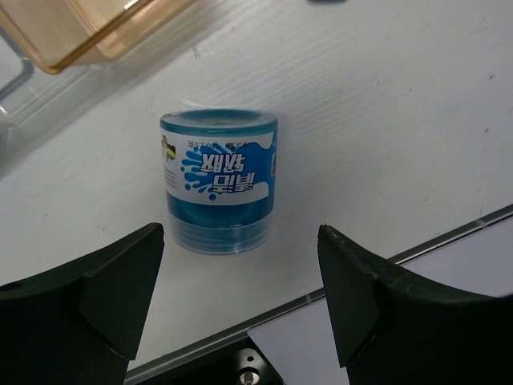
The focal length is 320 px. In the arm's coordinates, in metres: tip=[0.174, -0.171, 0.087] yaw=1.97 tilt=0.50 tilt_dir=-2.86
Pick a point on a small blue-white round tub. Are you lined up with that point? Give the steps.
Small blue-white round tub: pixel (218, 180)
Where the gripper would land: (238, 215)
Gap right in the image: about -0.009 m
Gap up in the image: about 0.020 m
Image right, in the arm's axes = (cos(yaw), sin(yaw)) = (cos(1.97), sin(1.97)) = (-0.389, 0.921)
Image up, in the arm's axes = (-sin(yaw), cos(yaw)) = (-0.921, -0.389)
Move = gap right * image right + gap up * image up = -0.009 * (-0.389, 0.921) + 0.020 * (-0.921, -0.389) = (-0.015, -0.016) m
Target = tip + move = (0.174, -0.171) + (-0.015, -0.016) = (0.159, -0.187) m
Length of the move = sqrt((-0.015)^2 + (-0.016)^2) = 0.022 m
Lined up (within 0.02 m)? 0.022 >= 0.02, so no
